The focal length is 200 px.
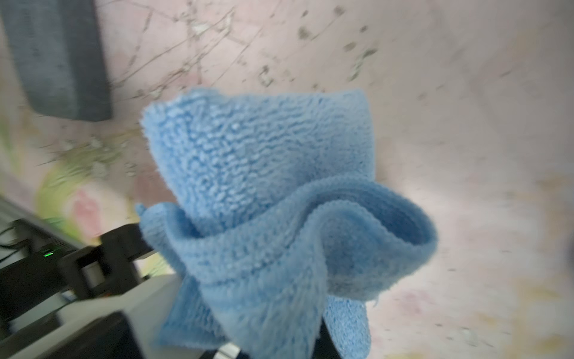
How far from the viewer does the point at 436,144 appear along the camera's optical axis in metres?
0.14

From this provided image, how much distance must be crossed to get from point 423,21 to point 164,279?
0.19 metres

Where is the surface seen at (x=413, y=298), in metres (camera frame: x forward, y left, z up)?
(0.173, -0.111, -0.098)

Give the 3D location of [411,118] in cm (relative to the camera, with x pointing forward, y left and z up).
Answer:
(13.5, -8.6, 3.7)

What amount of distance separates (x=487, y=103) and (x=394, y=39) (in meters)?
0.07

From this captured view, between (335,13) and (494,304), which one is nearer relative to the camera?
(335,13)

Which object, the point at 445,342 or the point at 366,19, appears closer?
the point at 366,19

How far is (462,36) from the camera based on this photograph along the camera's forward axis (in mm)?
117

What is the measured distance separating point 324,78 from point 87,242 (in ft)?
1.21

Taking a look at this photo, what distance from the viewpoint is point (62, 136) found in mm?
236

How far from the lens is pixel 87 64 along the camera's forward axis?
178 millimetres

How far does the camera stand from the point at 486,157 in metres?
0.13

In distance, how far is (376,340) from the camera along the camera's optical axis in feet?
0.64

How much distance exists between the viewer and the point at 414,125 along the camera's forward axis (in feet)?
0.45

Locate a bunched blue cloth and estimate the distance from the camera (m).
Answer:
[264,186], 0.058 m

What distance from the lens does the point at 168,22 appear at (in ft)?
0.54

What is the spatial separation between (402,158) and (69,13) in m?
0.28

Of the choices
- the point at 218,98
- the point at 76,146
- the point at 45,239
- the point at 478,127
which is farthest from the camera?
the point at 45,239
